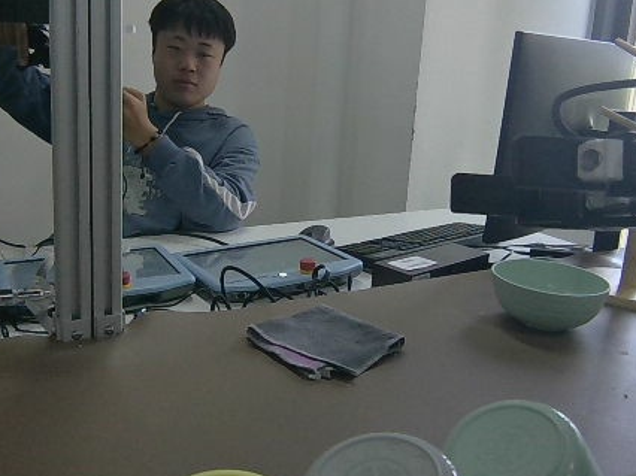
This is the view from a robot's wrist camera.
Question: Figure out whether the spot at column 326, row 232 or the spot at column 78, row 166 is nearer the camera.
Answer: the spot at column 78, row 166

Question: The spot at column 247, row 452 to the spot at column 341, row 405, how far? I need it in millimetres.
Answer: about 113 mm

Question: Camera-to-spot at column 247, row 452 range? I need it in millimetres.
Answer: about 535 mm

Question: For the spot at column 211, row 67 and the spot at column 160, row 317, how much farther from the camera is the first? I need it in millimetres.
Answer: about 772 mm

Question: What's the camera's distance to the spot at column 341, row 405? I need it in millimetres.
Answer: about 617 mm

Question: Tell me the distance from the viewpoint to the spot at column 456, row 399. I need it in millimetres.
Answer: about 644 mm

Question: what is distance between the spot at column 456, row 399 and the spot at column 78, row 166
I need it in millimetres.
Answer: about 417 mm

